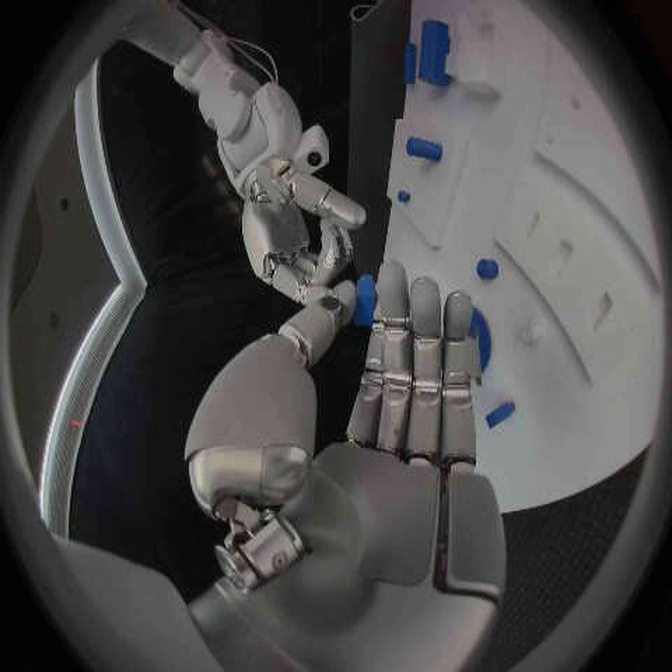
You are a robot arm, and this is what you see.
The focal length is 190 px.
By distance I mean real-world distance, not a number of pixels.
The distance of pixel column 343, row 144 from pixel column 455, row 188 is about 20.3 in.
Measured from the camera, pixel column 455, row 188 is 5.6 in away.
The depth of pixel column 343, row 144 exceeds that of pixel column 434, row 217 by 12.3 in.
